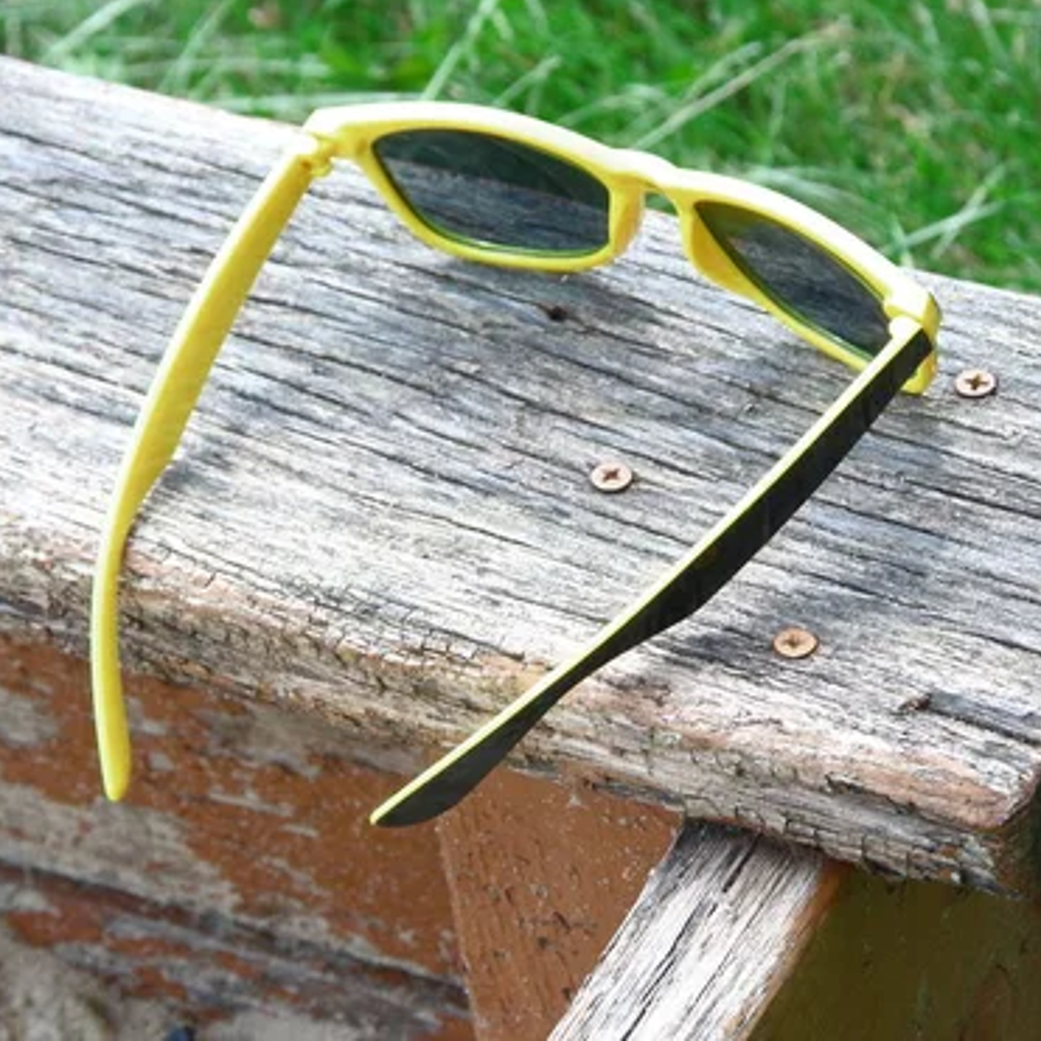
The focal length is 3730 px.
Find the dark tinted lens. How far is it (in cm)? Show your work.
Pixel: (495, 192)
Edges: (374, 152), (604, 225)
Span in pixels = √((604 − 374)² + (225 − 152)²) = 241 px
Physical span ≈ 4.9 cm
Distance from the camera = focal length × physical span ÷ span in pixels = 3730 × 4.9 ÷ 241 = 75.8 cm
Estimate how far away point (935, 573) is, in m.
0.67
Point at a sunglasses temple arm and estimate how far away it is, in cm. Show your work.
Pixel: (169, 427)
Edges: (108, 792), (287, 152)
Span in pixels = √((287 − 108)² + (792 − 152)²) = 665 px
Physical span ≈ 12.8 cm
Distance from the camera = focal length × physical span ÷ span in pixels = 3730 × 12.8 ÷ 665 = 71.8 cm
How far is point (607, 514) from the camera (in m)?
0.69
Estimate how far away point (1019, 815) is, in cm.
62.6
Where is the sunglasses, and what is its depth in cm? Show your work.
Pixel: (540, 231)
Edges: (119, 484), (868, 248)
Span in pixels = √((868 − 119)² + (484 − 248)²) = 785 px
Physical span ≈ 15.1 cm
Distance from the camera = focal length × physical span ÷ span in pixels = 3730 × 15.1 ÷ 785 = 71.7 cm
